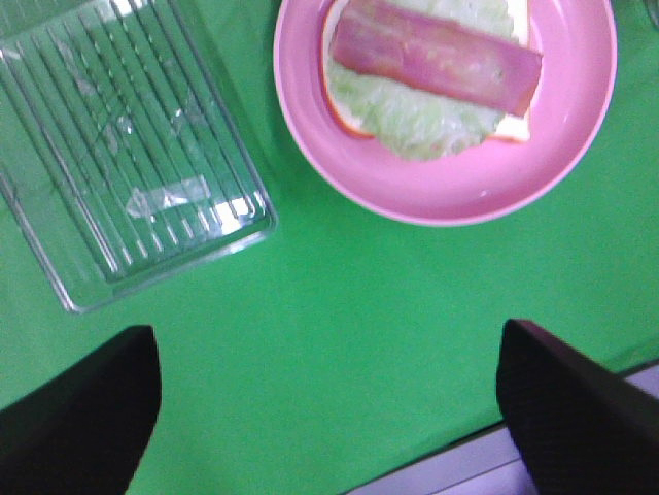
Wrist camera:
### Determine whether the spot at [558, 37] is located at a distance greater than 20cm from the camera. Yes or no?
yes

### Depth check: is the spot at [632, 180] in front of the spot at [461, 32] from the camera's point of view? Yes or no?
no

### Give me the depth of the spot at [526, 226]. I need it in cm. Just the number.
35.8

